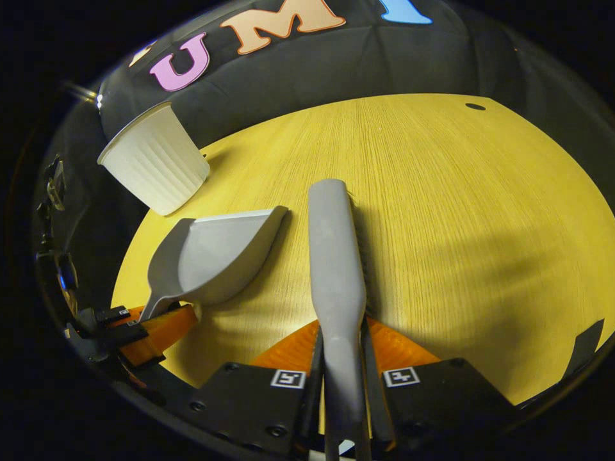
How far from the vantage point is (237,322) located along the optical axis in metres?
0.169

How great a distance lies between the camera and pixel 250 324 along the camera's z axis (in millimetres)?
163

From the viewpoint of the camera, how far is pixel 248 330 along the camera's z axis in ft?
0.526

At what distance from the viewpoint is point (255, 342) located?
15.1cm

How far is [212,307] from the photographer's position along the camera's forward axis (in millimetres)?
188

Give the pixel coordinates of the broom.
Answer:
(335, 269)

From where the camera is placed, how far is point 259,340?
15.1cm

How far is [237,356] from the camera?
0.479ft
